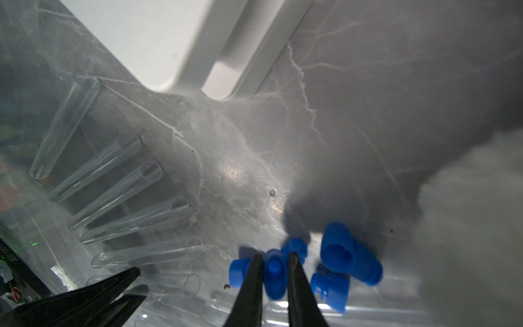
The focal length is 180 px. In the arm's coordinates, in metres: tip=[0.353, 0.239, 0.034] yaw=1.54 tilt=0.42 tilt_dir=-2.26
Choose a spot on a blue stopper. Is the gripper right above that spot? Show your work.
Blue stopper: pixel (238, 267)
Going straight down, the gripper lands at: (282, 239)
Offset right in the image ~ -0.025 m
Offset up in the image ~ -0.019 m
Image right, in the arm's axes = (cos(yaw), sin(yaw)) = (cos(1.54), sin(1.54)) = (0.031, 1.000)
Image up, in the arm's axes = (-sin(yaw), cos(yaw)) = (-1.000, 0.031)
Move = offset right * image right + offset up * image up = -0.025 * (0.031, 1.000) + (-0.019) * (-1.000, 0.031) = (0.018, -0.026) m
New position = tip + move = (0.353, 0.239) + (0.018, -0.026) = (0.371, 0.213) m
Length of the move = sqrt(0.018**2 + (-0.026)**2) = 0.032 m
Lined up (within 0.02 m)? 0.032 >= 0.02, so no
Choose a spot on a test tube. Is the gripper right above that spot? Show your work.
Test tube: pixel (146, 174)
Going straight down, the gripper lands at: (282, 239)
Offset right in the image ~ -0.111 m
Offset up in the image ~ 0.029 m
Image right, in the arm's axes = (cos(yaw), sin(yaw)) = (cos(1.54), sin(1.54)) = (0.031, 1.000)
Image up, in the arm's axes = (-sin(yaw), cos(yaw)) = (-1.000, 0.031)
Move = offset right * image right + offset up * image up = -0.111 * (0.031, 1.000) + 0.029 * (-1.000, 0.031) = (-0.032, -0.110) m
New position = tip + move = (0.353, 0.239) + (-0.032, -0.110) = (0.321, 0.129) m
Length of the move = sqrt((-0.032)**2 + (-0.110)**2) = 0.115 m
Lined up (within 0.02 m)? 0.115 >= 0.02, so no
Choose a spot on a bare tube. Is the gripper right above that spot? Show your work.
Bare tube: pixel (73, 107)
Going straight down, the gripper lands at: (282, 239)
Offset right in the image ~ -0.184 m
Offset up in the image ~ 0.076 m
Image right, in the arm's axes = (cos(yaw), sin(yaw)) = (cos(1.54), sin(1.54)) = (0.031, 1.000)
Image up, in the arm's axes = (-sin(yaw), cos(yaw)) = (-1.000, 0.031)
Move = offset right * image right + offset up * image up = -0.184 * (0.031, 1.000) + 0.076 * (-1.000, 0.031) = (-0.082, -0.182) m
New position = tip + move = (0.353, 0.239) + (-0.082, -0.182) = (0.271, 0.057) m
Length of the move = sqrt((-0.082)**2 + (-0.182)**2) = 0.200 m
Lined up (within 0.02 m)? 0.200 >= 0.02, so no
